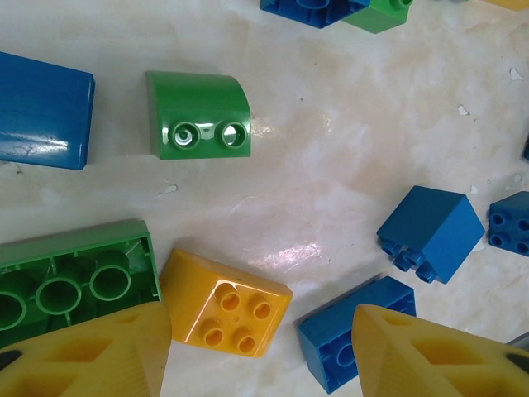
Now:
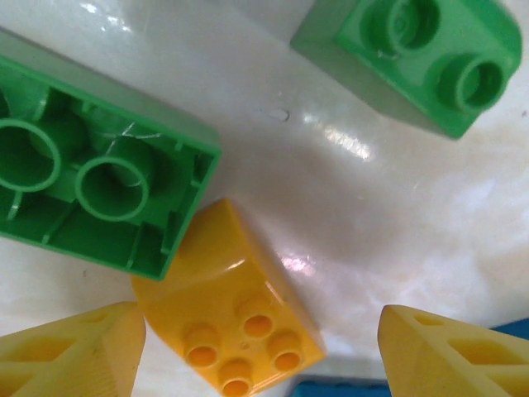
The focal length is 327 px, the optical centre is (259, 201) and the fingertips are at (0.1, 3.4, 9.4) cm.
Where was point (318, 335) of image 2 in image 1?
[282, 288]
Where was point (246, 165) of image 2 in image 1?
[173, 224]
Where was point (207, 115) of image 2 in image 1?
[135, 214]
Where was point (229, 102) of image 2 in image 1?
[141, 200]
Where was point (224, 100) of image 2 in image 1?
[138, 201]
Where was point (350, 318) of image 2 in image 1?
[299, 267]
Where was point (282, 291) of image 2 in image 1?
[236, 277]
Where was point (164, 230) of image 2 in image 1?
[150, 286]
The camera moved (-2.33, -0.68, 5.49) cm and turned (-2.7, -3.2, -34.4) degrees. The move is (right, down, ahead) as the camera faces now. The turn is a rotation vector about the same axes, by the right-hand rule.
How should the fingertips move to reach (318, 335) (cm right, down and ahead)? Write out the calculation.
In image 1: (282, 288)
Lens distortion: small
Without the rotation = (282, 288) rotated by (2.7, 3.2, 34.4) degrees = (251, 276)
Shift in x = 251 − 318 = -67 px
Pixels from centre = 251 − 259 = -8 px
Depth = (focal length × move right − pixels from centre × move ahead) ÷ shift = (327 × (-2.33) − (-8) × 5.49) ÷ (-67) = (-761.91 − (-43.92)) ÷ (-67) = -717.99 ÷ (-67) = 10.7 cm
Right of the camera = (x − centre x) × depth ÷ focal length = (318 − 259) × 10.7 ÷ 327 = 1.9 cm
Down from the camera = (y − centre y) × depth ÷ focal length = (335 − 201) × 10.7 ÷ 327 = 4.4 cm
From the fingertips = (right, down, depth) − fingertips = (1.9, 4.4, 10.7) − (0.1, 3.4, 9.4) = (1.8, 1.0, 1.3) cm
Would the fingertips close on that exact spot? maybe
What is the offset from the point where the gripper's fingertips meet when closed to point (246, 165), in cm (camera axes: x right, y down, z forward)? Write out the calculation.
In image 1: (173, 224)
Lens distortion: small
Without the rotation = (173, 224) rotated by (2.7, 3.2, 34.4) degrees = (198, 163)
Shift in x = 198 − 246 = -48 px
Pixels from centre = 198 − 259 = -61 px
Depth = (focal length × move right − pixels from centre × move ahead) ÷ shift = (327 × (-2.33) − (-61) × 5.49) ÷ (-48) = (-761.91 − (-334.89)) ÷ (-48) = -427.02 ÷ (-48) = 8.9 cm
Right of the camera = (x − centre x) × depth ÷ focal length = (246 − 259) × 8.9 ÷ 327 = -0.4 cm
Down from the camera = (y − centre y) × depth ÷ focal length = (165 − 201) × 8.9 ÷ 327 = -1.0 cm
From the fingertips = (right, down, depth) − fingertips = (-0.4, -1.0, 8.9) − (0.1, 3.4, 9.4) = (-0.5, -4.4, -0.5) cm
Would the fingertips close on that exact spot? no
